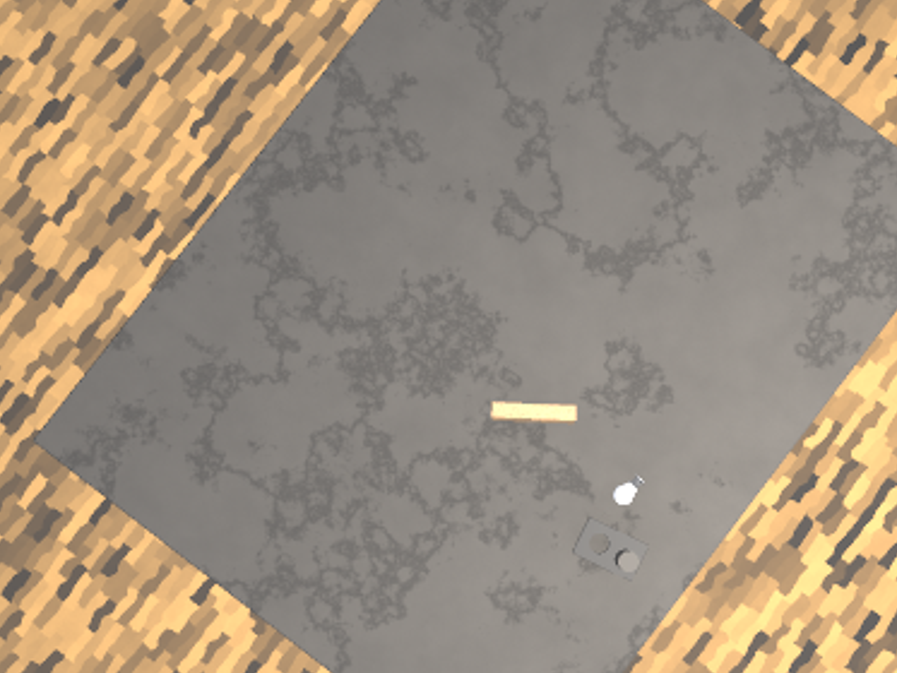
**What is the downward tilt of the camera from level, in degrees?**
81 deg

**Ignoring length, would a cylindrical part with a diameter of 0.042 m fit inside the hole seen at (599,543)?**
No

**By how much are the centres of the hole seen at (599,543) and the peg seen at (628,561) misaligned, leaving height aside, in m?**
0.032 m

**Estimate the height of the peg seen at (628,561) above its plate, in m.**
0.044 m

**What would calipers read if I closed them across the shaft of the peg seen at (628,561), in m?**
0.021 m

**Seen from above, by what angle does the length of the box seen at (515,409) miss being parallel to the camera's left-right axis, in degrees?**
3 deg

